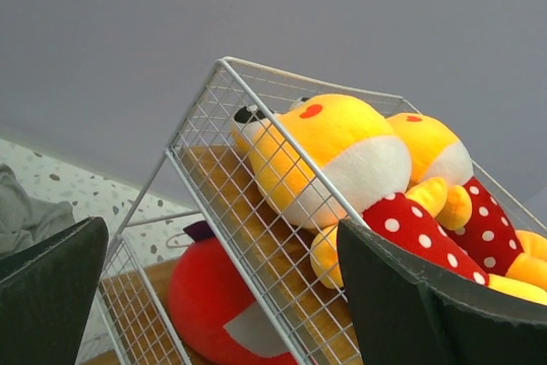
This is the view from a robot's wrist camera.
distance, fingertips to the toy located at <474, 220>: 25.2 cm.
